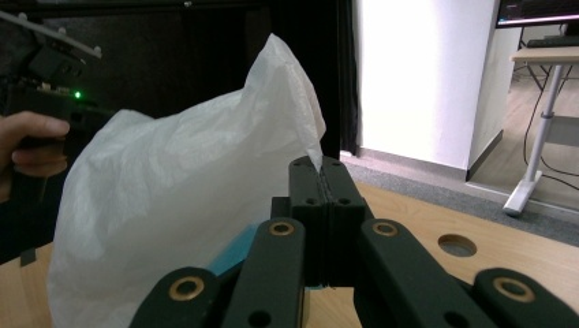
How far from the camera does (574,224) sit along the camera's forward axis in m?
1.307

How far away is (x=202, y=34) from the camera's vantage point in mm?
1361

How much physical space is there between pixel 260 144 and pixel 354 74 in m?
1.872

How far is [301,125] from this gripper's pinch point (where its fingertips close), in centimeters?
3.0

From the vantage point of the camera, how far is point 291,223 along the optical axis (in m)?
0.072

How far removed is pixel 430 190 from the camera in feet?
5.479

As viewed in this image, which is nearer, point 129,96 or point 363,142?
point 129,96

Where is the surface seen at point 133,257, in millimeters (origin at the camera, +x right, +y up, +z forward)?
(-76, -46, 144)

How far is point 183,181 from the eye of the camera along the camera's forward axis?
135 millimetres

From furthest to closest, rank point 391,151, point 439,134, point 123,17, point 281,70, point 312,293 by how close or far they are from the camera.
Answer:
point 391,151, point 439,134, point 123,17, point 312,293, point 281,70

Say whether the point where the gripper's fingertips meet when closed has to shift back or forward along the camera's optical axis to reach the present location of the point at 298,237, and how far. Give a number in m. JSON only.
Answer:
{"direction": "back", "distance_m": 0.045}

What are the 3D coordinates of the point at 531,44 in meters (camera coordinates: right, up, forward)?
(1.041, 0.510, 1.263)

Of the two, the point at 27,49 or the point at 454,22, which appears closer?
the point at 27,49

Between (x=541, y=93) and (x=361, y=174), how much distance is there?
2.405 metres

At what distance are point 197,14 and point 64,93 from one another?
1231mm

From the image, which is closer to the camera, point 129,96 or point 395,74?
point 129,96

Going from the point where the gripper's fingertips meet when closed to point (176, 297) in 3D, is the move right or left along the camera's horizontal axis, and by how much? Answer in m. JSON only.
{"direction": "left", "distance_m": 0.029}

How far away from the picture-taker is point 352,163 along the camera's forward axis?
2.105 m

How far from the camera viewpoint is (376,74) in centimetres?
182.5

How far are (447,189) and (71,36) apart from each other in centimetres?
187.7

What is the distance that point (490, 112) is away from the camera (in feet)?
5.768

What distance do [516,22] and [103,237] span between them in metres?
1.791

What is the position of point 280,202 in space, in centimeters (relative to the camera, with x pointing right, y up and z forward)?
(-0.3, -1.2, 9.4)

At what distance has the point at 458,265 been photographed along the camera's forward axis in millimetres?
389

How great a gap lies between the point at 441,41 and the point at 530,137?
3.876 feet

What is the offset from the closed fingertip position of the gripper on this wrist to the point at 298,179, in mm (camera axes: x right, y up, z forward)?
(-6, 1, -15)

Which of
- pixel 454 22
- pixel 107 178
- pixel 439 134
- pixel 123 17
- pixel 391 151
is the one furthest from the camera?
pixel 391 151
